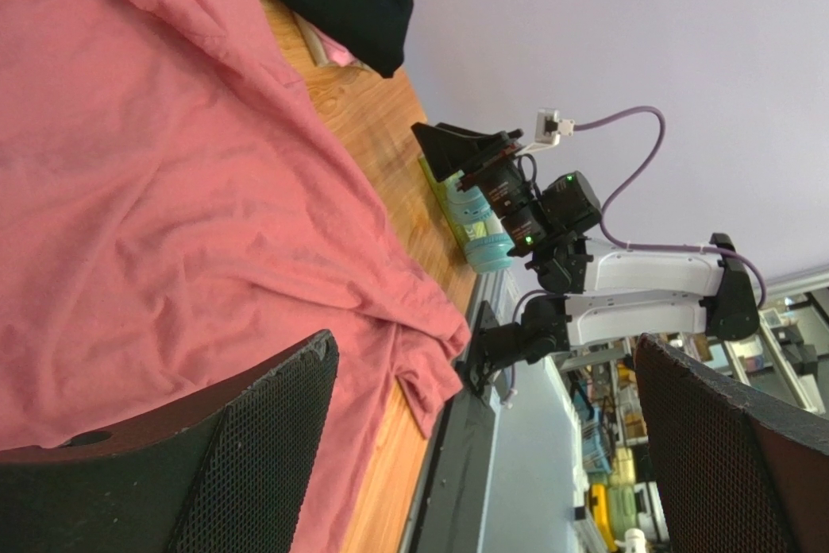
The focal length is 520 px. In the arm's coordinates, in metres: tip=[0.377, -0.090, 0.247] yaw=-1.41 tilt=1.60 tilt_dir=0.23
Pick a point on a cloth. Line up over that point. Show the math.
Cloth: at (183, 240)
Where the gripper would land: (9, 484)
Error right in the image ≈ 0.007 m
Error up in the image ≈ 0.171 m
Image right, in the arm's axes = (cos(yaw), sin(yaw)) = (cos(-1.41), sin(-1.41)) = (0.160, -0.987)
Image up, in the arm's axes = (-sin(yaw), cos(yaw)) = (0.987, 0.160)
Move = error right × image right + error up × image up = 0.007 × (0.160, -0.987) + 0.171 × (0.987, 0.160) = (0.170, 0.020) m
Target = tip + move = (0.377, -0.090) + (0.170, 0.020) = (0.547, -0.070) m
Distance to move = √(0.170² + 0.020²) = 0.171 m
Lined up before the move (within 0.02 m)? 0.171 ≥ 0.02, so no
